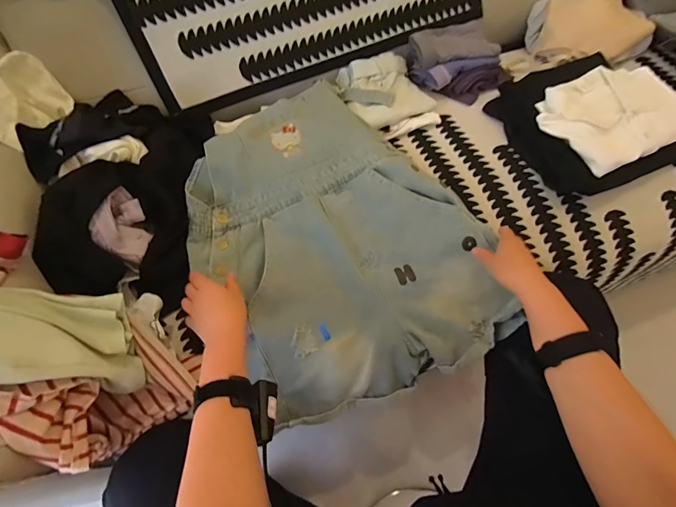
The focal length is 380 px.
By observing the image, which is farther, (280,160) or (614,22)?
(614,22)

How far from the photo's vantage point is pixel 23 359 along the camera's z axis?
0.385m

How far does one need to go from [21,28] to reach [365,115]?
59.2 cm

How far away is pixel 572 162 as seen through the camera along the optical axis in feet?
2.128

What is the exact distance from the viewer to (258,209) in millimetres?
622

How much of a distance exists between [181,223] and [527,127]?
2.077ft

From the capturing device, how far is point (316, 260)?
58.0 cm

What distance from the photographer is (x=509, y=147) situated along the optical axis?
2.295 ft

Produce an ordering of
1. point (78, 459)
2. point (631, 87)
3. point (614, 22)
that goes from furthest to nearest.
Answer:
point (614, 22), point (631, 87), point (78, 459)

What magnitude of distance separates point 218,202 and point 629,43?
88.1 centimetres

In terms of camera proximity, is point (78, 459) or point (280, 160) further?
point (280, 160)

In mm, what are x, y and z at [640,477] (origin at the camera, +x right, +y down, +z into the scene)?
(263, 194, 326)

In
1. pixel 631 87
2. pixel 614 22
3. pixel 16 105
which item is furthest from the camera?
pixel 614 22

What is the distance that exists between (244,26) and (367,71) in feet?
0.814

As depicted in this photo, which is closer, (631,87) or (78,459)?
(78,459)

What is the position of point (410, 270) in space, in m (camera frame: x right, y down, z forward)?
(0.115, 0.027, 0.599)

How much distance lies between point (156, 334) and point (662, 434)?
1.893 feet

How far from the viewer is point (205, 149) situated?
631mm

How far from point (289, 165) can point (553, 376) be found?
48.3 centimetres

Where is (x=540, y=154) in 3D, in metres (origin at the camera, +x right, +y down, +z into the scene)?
(0.365, -0.178, 0.676)

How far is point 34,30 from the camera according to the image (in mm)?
622

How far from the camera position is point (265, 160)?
64.0cm

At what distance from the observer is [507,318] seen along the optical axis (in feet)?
1.777
